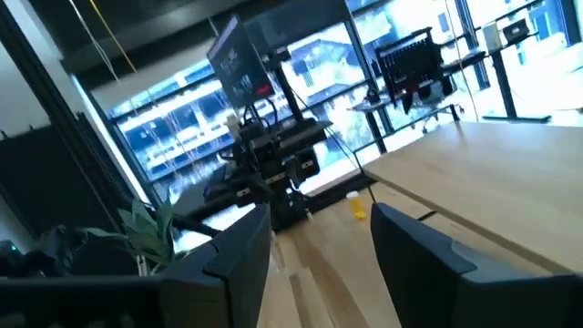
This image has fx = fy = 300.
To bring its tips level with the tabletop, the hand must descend 12.2 centimetres.
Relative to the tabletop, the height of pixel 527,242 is 0.0 centimetres.
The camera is 16.7 centimetres above the tabletop.
